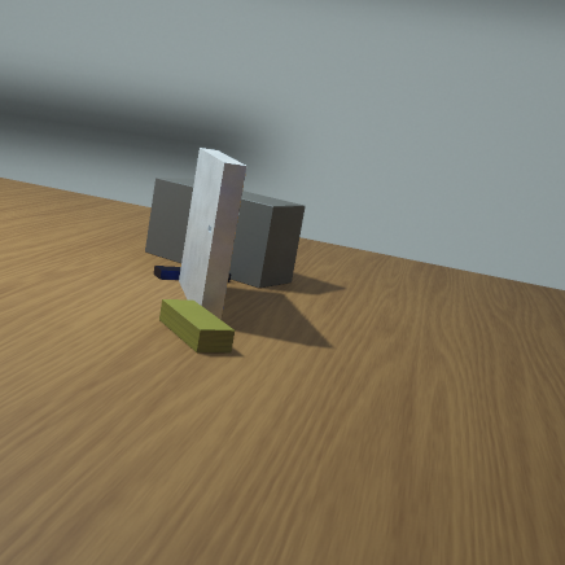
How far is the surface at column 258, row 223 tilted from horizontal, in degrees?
90
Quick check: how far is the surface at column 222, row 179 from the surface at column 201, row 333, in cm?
14.5
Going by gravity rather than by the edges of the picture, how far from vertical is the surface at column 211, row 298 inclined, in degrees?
0
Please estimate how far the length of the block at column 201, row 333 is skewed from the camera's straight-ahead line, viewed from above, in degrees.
32
